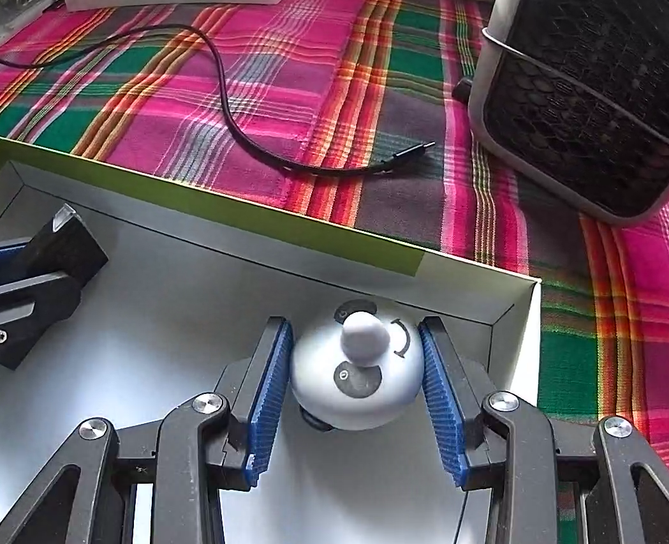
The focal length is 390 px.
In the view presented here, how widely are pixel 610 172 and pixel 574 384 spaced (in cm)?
9.2

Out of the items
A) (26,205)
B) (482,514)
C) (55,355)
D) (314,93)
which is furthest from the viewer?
(314,93)

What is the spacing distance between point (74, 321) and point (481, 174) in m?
0.19

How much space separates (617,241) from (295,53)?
22.2 cm

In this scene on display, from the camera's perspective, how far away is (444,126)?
0.19 metres

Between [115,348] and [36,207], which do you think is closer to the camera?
[115,348]

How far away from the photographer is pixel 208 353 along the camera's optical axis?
127 mm

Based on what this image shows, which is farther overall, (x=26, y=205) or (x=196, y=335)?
(x=26, y=205)

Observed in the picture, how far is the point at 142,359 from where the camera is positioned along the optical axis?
0.12m

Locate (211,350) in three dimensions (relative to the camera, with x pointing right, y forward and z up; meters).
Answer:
(-0.042, 0.128, -0.027)

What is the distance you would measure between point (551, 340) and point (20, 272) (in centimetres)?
20.2

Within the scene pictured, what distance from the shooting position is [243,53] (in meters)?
0.22

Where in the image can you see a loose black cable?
(243,138)

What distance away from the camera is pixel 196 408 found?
0.08 metres

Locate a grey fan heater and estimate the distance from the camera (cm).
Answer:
(608, 62), 10.8 cm

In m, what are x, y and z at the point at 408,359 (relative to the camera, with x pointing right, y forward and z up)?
(0.020, 0.104, -0.024)

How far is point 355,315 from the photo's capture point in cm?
10.6

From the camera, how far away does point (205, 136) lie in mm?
175

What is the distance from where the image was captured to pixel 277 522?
4.01 inches

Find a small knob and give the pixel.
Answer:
(364, 338)
